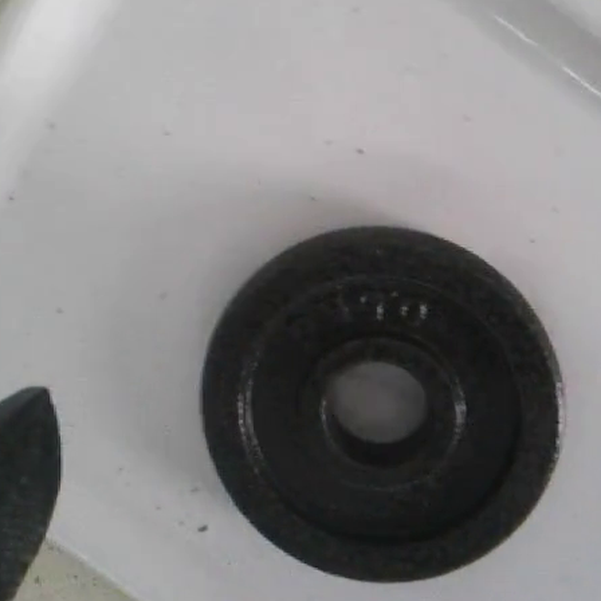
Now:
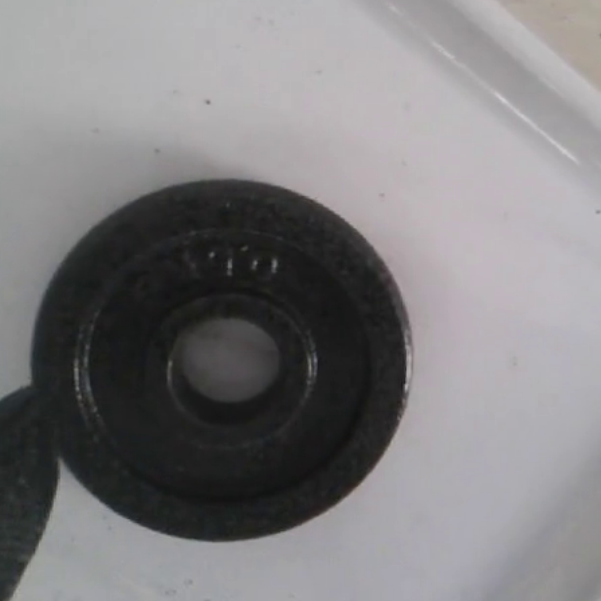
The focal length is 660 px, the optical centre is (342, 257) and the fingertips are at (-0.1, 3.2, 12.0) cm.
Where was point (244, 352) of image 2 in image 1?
[393, 395]
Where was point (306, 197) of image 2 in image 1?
[456, 245]
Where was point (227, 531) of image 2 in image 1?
[375, 572]
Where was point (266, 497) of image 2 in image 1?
[414, 541]
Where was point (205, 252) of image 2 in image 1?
[357, 297]
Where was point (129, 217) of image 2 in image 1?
[288, 262]
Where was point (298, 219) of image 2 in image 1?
[447, 267]
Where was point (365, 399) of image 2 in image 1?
[515, 451]
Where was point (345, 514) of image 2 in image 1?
[494, 566]
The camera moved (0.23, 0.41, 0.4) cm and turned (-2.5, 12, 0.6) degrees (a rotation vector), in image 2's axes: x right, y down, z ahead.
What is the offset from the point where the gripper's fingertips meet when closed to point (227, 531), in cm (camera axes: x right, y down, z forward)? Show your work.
In image 1: (375, 572)
Lens distortion: small, but the parallax is too slight for a reliable depth
Depth ≈ 16.9 cm
Right of the camera = (x − centre x) × depth ÷ focal length = (227 − 342) × 16.9 ÷ 660 = -2.9 cm
Down from the camera = (y − centre y) × depth ÷ focal length = (531 − 257) × 16.9 ÷ 660 = 7.0 cm
From the fingertips = (right, down, depth) − fingertips = (-2.9, 7.0, 16.9) − (-0.1, 3.2, 12.0) = (-2.8, 3.8, 4.9) cm
Between the fingers? no
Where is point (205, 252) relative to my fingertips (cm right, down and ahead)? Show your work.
In image 1: (357, 297)
Lens distortion: small
Without the rotation = (357, 297) rotated by (2.5, -12, -0.6) degrees = (218, 269)
Shift in y = 269 − 252 = 17 px
Pixels from centre = 269 − 257 = 12 px
Depth = (focal length × move down − pixels from centre × move ahead) ÷ shift = (660 × 0.41 − 12 × 0.4) ÷ 17 = (270.6 − 4.8) ÷ 17 = 265.8 ÷ 17 = 15.6 cm
Right of the camera = (x − centre x) × depth ÷ focal length = (205 − 342) × 15.6 ÷ 660 = -3.2 cm
Down from the camera = (y − centre y) × depth ÷ focal length = (252 − 257) × 15.6 ÷ 660 = -0.1 cm
From the fingertips = (right, down, depth) − fingertips = (-3.2, -0.1, 15.6) − (-0.1, 3.2, 12.0) = (-3.1, -3.3, 3.6) cm
Between the fingers? no
